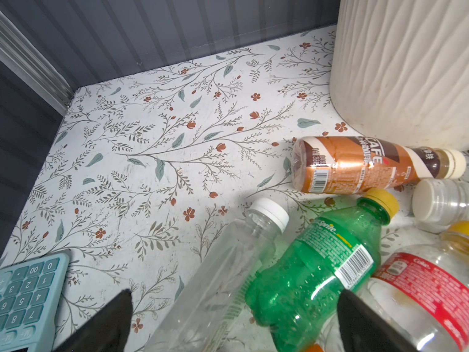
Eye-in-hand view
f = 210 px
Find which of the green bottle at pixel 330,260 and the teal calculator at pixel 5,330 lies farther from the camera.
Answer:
Farther: the teal calculator
